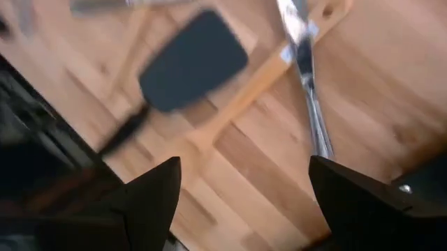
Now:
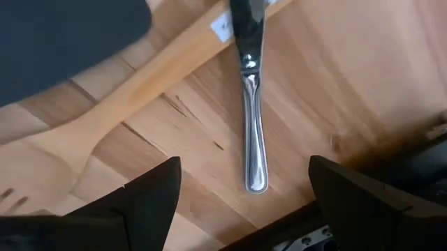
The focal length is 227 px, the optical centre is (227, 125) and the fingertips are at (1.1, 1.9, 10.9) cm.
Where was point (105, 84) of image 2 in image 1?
[224, 100]
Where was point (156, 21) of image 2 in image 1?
[251, 60]
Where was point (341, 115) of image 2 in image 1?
[396, 107]
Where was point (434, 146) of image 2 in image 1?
out of view
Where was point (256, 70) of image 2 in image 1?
[309, 76]
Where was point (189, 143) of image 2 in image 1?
[273, 137]
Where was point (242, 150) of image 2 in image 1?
[312, 141]
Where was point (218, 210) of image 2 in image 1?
[300, 198]
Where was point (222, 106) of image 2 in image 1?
[293, 107]
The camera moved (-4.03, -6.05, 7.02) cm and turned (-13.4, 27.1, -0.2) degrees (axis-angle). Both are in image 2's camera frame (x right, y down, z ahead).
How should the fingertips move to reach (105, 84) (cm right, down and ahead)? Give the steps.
In image 1: (224, 100)
Lens distortion: small
Without the rotation = (224, 100) rotated by (13.4, -27.1, 0.2) degrees = (103, 35)
Shift in y = 35 − 84 = -49 px
Pixels from centre = 35 − 125 = -90 px
Depth = (focal length × move down − pixels from centre × move ahead) / shift = (227 × (-6.05) − (-90) × 7.02) / (-49) = (-1373.35 − (-631.8)) / (-49) = -741.55 / (-49) = 15.1 cm
Right of the camera = (x − centre x) × depth / focal length = (105 − 227) × 15.1 / 227 = -8.1 cm
Down from the camera = (y − centre y) × depth / focal length = (84 − 125) × 15.1 / 227 = -2.7 cm
Offset = (right, down, depth) − fingertips = (-8.1, -2.7, 15.1) − (1.1, 1.9, 10.9) = (-9.2, -4.6, 4.2) cm
Between the fingers? no
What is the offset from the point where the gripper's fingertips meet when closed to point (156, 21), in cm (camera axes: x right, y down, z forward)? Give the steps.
In image 1: (251, 60)
Lens distortion: small
Without the rotation = (251, 60) rotated by (13.4, -27.1, 0.2) degrees = (136, -11)
Shift in y = -11 − 21 = -32 px
Pixels from centre = -11 − 125 = -136 px
Depth = (focal length × move down − pixels from centre × move ahead) / shift = (227 × (-6.05) − (-136) × 7.02) / (-32) = (-1373.35 − (-954.72)) / (-32) = -418.63 / (-32) = 13.1 cm
Right of the camera = (x − centre x) × depth / focal length = (156 − 227) × 13.1 / 227 = -4.1 cm
Down from the camera = (y − centre y) × depth / focal length = (21 − 125) × 13.1 / 227 = -6.0 cm
Offset = (right, down, depth) − fingertips = (-4.1, -6.0, 13.1) − (1.1, 1.9, 10.9) = (-5.2, -7.9, 2.2) cm
Between the fingers? no
